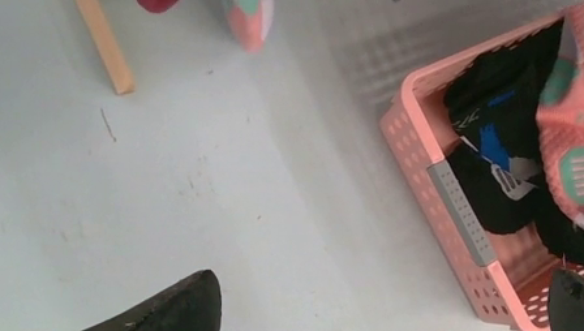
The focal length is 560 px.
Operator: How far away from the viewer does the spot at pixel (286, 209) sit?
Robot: 43.9 centimetres
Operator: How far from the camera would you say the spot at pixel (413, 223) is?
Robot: 45.6 centimetres
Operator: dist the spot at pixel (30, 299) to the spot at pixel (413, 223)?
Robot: 28.0 centimetres
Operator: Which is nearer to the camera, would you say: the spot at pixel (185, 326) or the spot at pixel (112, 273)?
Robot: The spot at pixel (185, 326)
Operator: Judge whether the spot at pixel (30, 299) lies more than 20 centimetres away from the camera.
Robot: Yes
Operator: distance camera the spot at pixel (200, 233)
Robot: 42.2 centimetres
